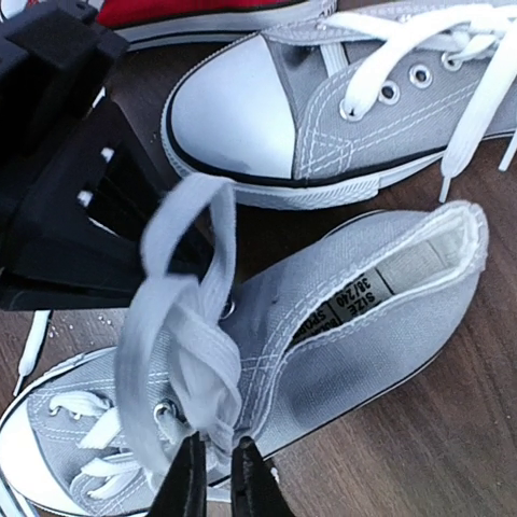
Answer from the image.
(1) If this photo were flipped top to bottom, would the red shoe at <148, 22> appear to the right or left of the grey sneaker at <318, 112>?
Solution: Left.
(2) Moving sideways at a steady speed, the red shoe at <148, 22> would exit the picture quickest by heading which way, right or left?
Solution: Left.
